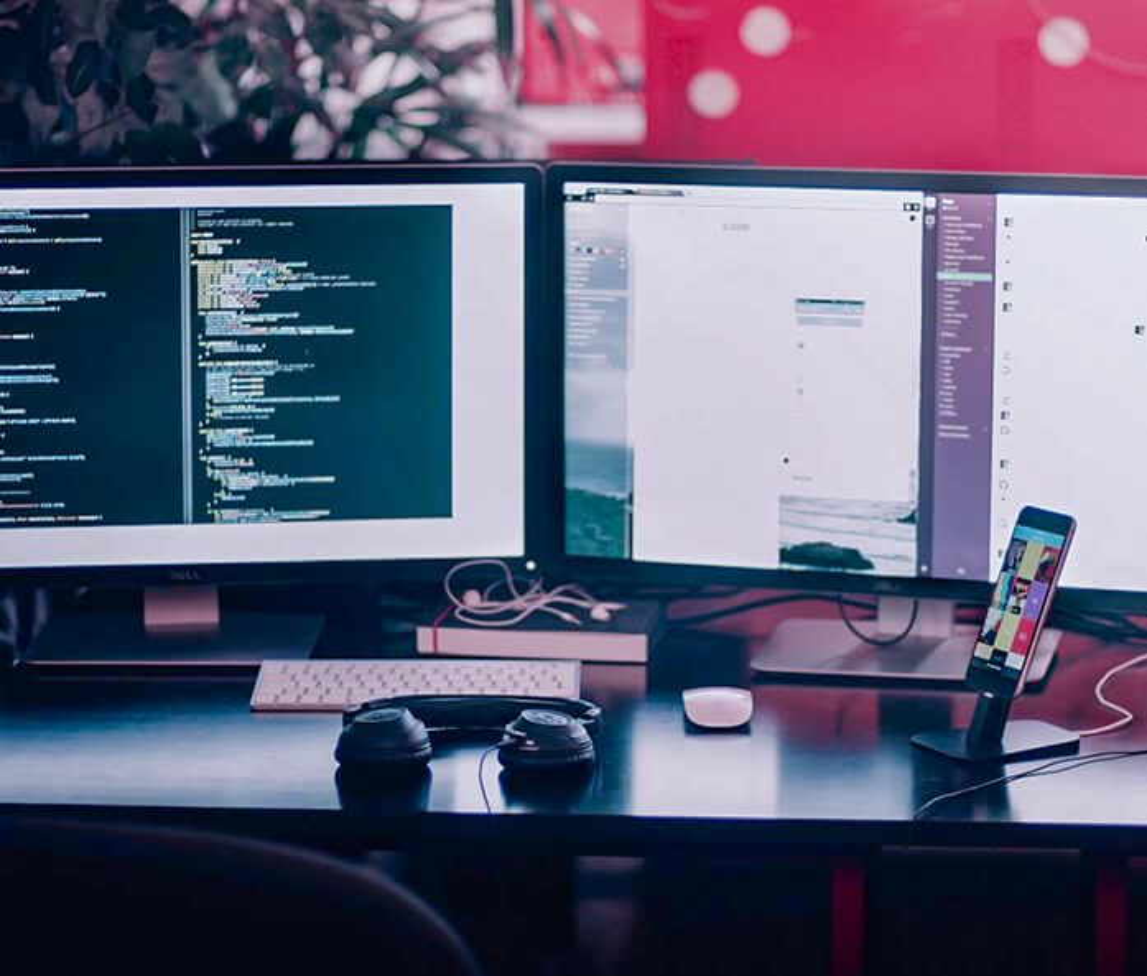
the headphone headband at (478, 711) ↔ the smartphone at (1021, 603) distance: 0.43 m
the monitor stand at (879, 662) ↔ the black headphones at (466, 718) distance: 0.38 m
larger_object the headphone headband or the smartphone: The headphone headband
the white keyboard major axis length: 0.27 m
